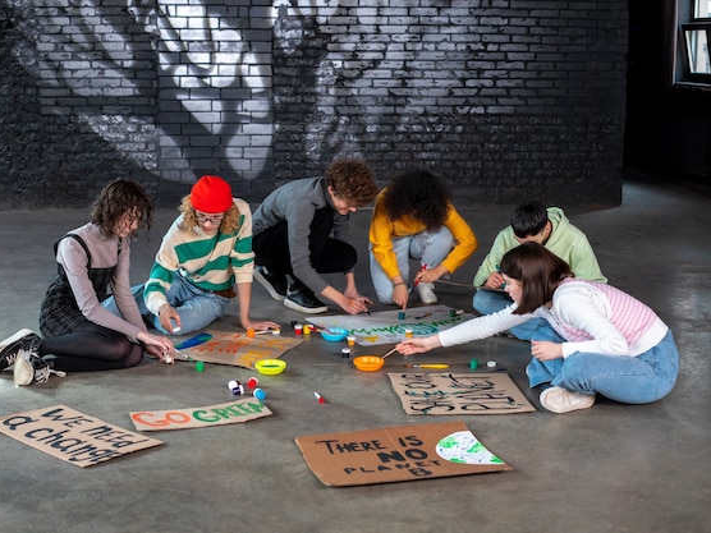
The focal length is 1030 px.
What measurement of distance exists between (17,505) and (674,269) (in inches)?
179

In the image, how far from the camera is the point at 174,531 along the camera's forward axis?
2.78 meters

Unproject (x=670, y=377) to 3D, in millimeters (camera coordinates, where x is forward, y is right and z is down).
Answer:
(3734, 1135, 400)

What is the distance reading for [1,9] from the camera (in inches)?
318

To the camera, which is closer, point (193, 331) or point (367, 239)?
point (193, 331)

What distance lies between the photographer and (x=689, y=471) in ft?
10.5

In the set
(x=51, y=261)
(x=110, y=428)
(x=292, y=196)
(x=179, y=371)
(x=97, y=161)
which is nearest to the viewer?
(x=110, y=428)

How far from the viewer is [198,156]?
331 inches

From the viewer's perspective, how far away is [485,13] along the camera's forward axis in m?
8.39

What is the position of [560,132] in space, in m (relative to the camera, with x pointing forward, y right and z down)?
(8.71, 1.72, -1.13)

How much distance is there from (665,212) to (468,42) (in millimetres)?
2138

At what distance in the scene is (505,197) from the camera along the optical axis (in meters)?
8.77

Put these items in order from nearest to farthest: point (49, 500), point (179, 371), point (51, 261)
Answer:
point (49, 500) → point (179, 371) → point (51, 261)

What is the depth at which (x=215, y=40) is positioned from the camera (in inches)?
324

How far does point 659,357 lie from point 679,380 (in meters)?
0.48

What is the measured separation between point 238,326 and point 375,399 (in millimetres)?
1261

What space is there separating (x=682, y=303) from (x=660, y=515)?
2.76 metres

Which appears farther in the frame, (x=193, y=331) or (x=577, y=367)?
(x=193, y=331)

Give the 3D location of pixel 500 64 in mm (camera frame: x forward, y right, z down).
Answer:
(8497, 1191, -1658)

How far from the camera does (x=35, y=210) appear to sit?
8.44 m

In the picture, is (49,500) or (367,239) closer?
(49,500)

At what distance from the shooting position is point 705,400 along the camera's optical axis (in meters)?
3.90

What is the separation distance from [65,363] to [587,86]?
5.80m
